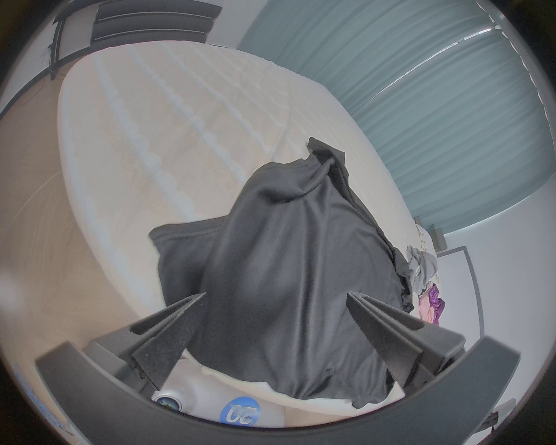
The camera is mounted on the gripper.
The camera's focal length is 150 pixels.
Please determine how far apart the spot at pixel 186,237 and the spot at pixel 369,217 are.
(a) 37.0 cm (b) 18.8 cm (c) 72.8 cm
(a) 37.0 cm
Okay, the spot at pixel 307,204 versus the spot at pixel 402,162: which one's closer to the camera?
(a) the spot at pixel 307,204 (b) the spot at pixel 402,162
(a) the spot at pixel 307,204
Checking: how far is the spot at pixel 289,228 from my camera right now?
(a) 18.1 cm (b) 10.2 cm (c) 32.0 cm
(a) 18.1 cm
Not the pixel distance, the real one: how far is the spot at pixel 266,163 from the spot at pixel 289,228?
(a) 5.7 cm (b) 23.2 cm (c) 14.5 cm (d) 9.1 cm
(d) 9.1 cm
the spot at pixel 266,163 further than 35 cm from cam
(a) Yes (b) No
(b) No
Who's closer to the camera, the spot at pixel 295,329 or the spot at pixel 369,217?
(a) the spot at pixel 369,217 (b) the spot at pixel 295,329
(b) the spot at pixel 295,329
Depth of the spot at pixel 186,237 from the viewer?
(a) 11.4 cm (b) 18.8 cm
(a) 11.4 cm
